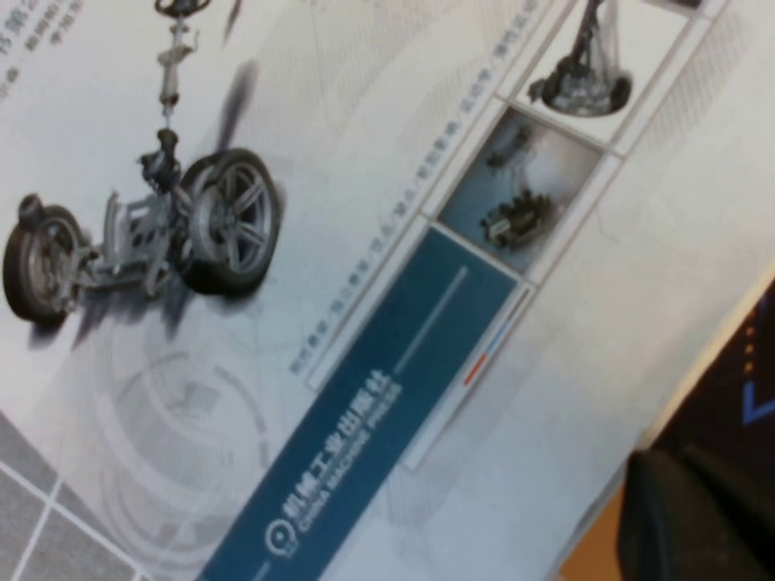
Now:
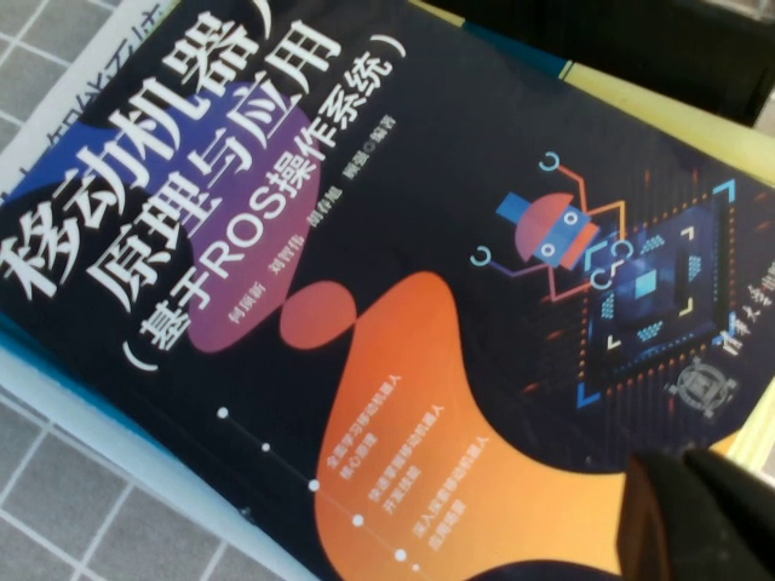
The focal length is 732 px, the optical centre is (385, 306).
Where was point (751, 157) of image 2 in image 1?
out of view
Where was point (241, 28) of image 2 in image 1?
out of view
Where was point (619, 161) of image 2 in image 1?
out of view
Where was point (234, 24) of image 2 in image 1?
out of view
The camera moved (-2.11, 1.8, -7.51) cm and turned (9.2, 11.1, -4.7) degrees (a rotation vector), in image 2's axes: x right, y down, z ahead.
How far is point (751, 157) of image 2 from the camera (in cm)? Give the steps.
Match in image 1: out of view, so can't triangulate
Depth by eye ≈ 24.0 cm
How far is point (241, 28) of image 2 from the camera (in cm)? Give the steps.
Match in image 1: out of view, so can't triangulate
Depth by eye ≈ 27.4 cm
